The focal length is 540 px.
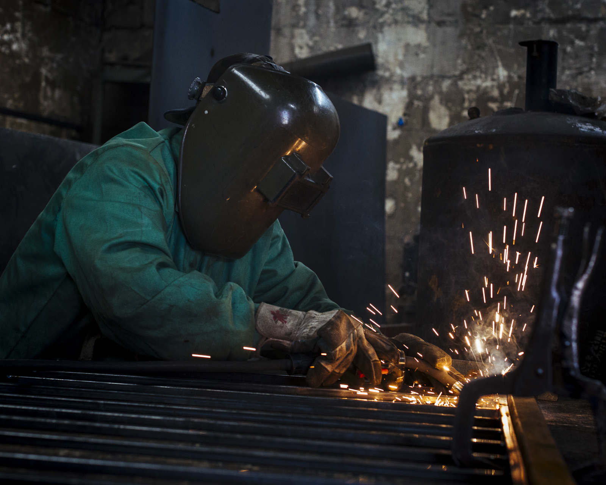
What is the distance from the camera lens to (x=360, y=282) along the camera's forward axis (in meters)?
3.99

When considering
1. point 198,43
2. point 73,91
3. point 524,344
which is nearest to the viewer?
point 524,344

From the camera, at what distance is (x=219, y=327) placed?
4.91 ft

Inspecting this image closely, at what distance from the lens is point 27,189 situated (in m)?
2.86

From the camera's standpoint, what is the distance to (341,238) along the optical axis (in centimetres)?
385

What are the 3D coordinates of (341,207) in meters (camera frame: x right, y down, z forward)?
(0.27, -0.25, 3.85)

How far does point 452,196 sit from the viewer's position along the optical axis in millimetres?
2621

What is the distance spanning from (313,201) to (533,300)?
1.25 meters

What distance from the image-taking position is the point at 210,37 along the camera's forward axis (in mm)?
2746

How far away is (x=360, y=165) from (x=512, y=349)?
2.15 m

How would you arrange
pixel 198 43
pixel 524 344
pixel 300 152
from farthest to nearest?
pixel 198 43, pixel 524 344, pixel 300 152

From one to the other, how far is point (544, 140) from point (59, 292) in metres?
2.09

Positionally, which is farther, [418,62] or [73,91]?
[73,91]

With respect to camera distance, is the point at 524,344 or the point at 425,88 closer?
the point at 524,344

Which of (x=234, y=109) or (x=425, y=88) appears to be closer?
(x=234, y=109)

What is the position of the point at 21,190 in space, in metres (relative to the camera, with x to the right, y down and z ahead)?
(-1.47, -0.27, 2.83)

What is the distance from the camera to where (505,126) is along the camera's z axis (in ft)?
8.33

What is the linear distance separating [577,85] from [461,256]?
296 centimetres

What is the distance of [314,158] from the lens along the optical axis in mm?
1664

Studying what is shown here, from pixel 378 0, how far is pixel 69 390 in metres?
4.68

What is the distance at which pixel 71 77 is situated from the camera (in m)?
5.78

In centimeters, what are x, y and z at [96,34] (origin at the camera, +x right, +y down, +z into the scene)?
(-232, -233, 607)

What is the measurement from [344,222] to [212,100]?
2358 mm
